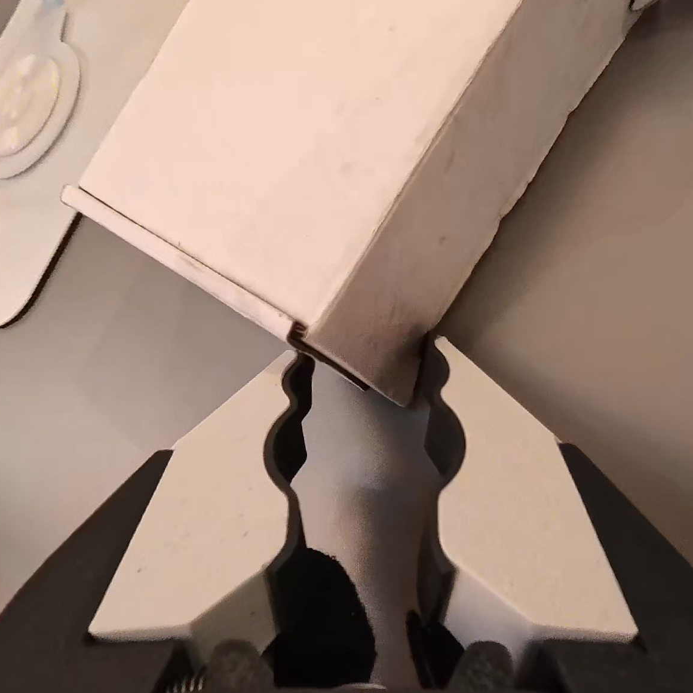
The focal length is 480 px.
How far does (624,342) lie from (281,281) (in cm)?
9.3

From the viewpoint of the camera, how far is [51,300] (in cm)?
24.6

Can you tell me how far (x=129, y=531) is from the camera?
0.243 feet

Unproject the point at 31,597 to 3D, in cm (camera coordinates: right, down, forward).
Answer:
(-4.3, 3.5, 6.4)

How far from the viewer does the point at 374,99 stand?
12.4 cm

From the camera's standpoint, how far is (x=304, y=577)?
147 mm

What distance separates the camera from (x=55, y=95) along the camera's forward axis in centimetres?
28.0

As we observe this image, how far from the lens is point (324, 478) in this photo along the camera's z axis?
15.5cm

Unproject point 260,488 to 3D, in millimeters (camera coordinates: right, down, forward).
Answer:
(-15, 25, 82)

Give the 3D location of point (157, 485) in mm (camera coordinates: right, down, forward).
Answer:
(-33, 25, 83)

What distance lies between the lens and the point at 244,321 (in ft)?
0.623

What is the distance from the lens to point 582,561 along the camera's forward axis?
67 mm

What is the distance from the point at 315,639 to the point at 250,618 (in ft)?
0.294

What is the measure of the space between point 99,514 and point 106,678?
29 mm

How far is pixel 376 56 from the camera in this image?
0.128 m
